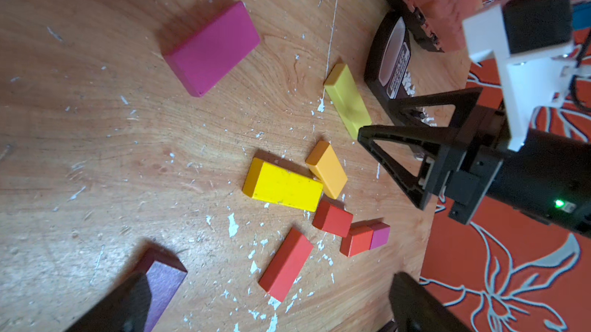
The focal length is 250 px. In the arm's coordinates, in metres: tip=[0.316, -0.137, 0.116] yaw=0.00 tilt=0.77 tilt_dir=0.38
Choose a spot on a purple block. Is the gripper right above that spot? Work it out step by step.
Purple block: pixel (166, 284)
Spot straight below the gripper: (171, 201)
Gap right in the picture ≈ -0.012 m
Gap up in the picture ≈ -0.046 m
Picture right, in the arm's axes = (cos(yaw), sin(yaw)) = (cos(0.00), sin(0.00)) = (1.000, 0.000)
Picture up, in the arm's axes = (-sin(yaw), cos(yaw)) = (0.000, 1.000)
Move = gap right × picture right + gap up × picture up = -0.012 × (1.000, 0.000) + (-0.046) × (0.000, 1.000) = (-0.012, -0.046) m
New position = tip + move = (0.316, -0.137) + (-0.012, -0.046) = (0.304, -0.183) m
Distance to move = √((-0.012)² + (-0.046)²) = 0.048 m
Lined up (within 0.02 m)? 0.048 ≥ 0.02, so no
